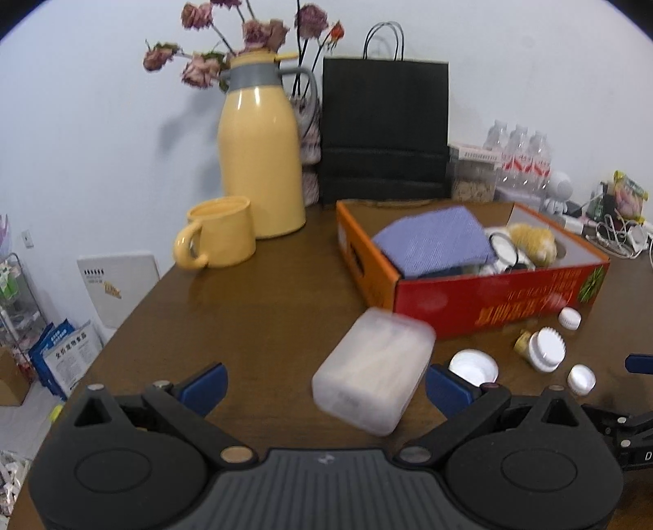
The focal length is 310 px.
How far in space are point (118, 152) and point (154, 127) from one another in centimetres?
15.6

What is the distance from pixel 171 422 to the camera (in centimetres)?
6.9

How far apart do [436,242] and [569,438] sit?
272 millimetres

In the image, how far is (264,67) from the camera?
36.4cm

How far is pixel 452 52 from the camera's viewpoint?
0.486 m

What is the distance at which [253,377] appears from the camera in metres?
0.239

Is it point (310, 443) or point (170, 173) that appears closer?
point (310, 443)

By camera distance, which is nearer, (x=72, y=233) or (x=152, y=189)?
(x=152, y=189)

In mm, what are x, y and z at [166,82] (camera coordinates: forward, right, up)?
(560, -419, 554)

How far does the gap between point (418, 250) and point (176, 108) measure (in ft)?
2.361

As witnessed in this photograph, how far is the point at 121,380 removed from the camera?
0.228 meters

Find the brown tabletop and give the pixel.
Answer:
[269,294]

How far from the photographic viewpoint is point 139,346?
271 mm

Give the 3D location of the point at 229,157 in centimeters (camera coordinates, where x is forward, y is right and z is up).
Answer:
(41.7, -15.0, 21.2)

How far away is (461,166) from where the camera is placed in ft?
1.737

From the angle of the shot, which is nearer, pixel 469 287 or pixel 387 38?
pixel 469 287

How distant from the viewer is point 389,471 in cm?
5.4

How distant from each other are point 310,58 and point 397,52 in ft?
0.645
